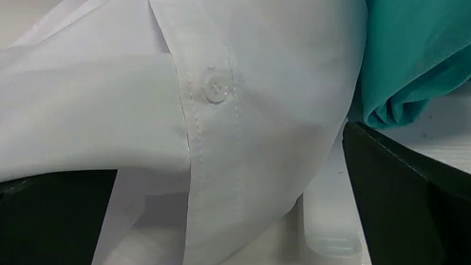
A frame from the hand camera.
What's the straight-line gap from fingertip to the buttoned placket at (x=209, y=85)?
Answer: 30 mm
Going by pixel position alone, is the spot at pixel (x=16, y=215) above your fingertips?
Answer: no
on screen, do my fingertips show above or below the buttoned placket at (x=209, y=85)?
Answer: below
